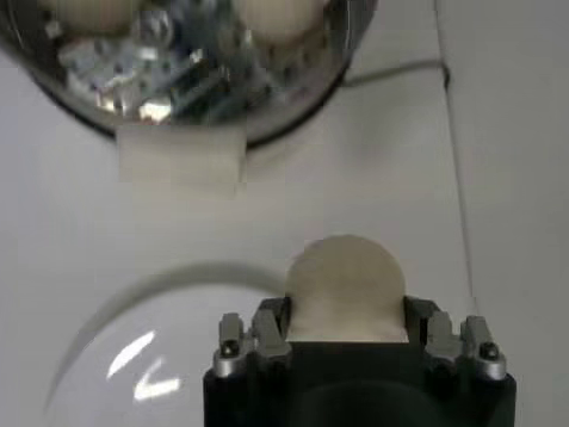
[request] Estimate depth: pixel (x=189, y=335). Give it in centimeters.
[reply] 43.7cm
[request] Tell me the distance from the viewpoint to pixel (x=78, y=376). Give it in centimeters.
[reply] 41.2cm
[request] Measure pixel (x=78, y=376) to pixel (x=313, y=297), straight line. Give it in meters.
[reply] 0.319m
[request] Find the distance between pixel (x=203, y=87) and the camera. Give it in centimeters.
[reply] 33.7cm
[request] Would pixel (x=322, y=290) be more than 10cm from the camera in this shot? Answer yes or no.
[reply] Yes
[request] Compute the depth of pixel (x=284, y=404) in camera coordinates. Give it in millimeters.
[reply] 131mm
